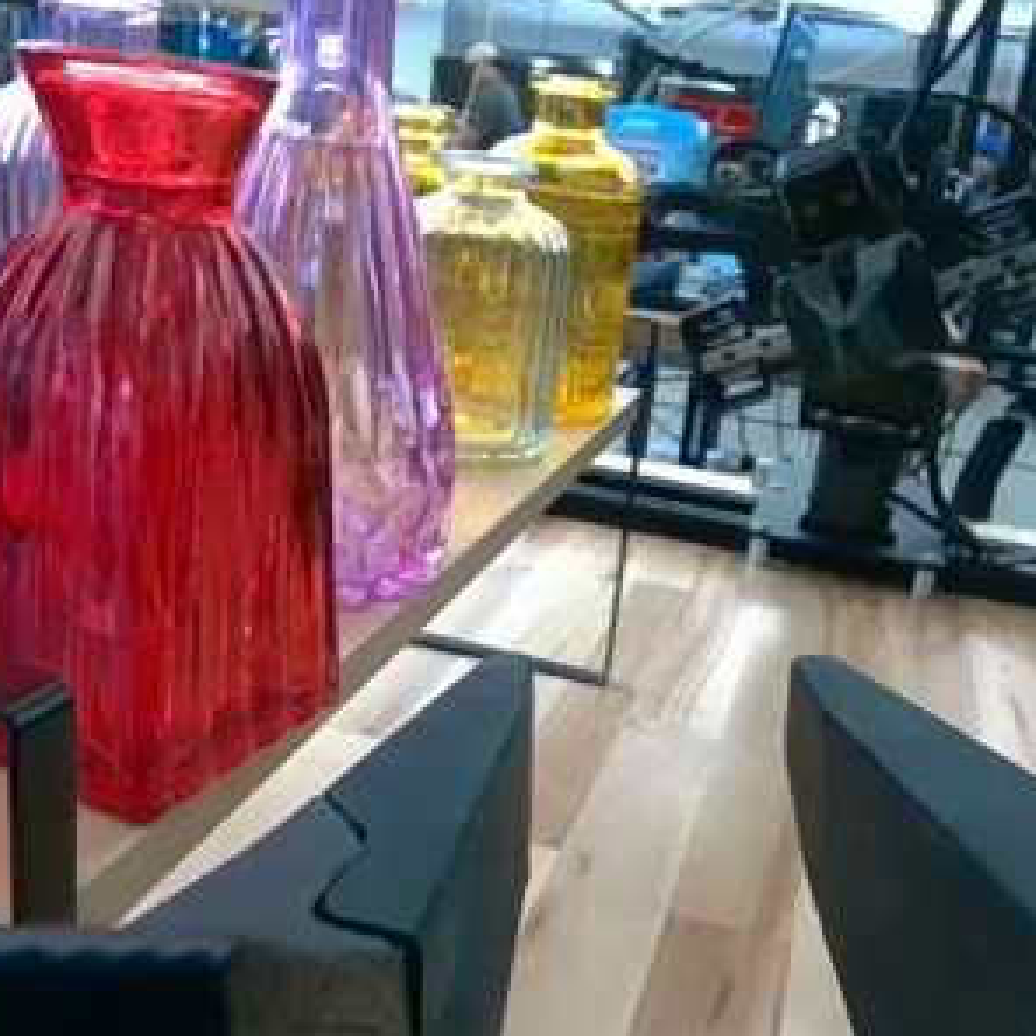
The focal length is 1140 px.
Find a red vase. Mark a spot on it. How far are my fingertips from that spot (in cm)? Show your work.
Where the fingertips would meet: pixel (679, 708), depth ~ 11.0 cm
Red vase: pixel (134, 498), depth ~ 16.8 cm
Forward = object depth - fingertip depth = 16.8 - 11.0 = 5.8 cm
Right of the fingertips ~ -7.5 cm
Down from the fingertips ~ -2.1 cm
Total distance = sqrt(forward**2 + right**2 + down**2) = sqrt(5.8**2 + (-7.5)**2 + (-2.1)**2) = 9.7 cm
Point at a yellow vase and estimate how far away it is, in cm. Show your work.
Position in the image: (586, 187)
Edge pixels: (550, 79), (615, 376)
Size in pixels = sqrt((615 - 550)**2 + (376 - 79)**2) = 304 px
Actual size ~ 11.2 cm
Distance = focal length * actual size / size in pixels = 1140 * 11.2 / 304 = 42.0 cm
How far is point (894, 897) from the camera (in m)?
0.081
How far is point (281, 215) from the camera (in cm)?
23.4
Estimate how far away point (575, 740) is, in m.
0.502
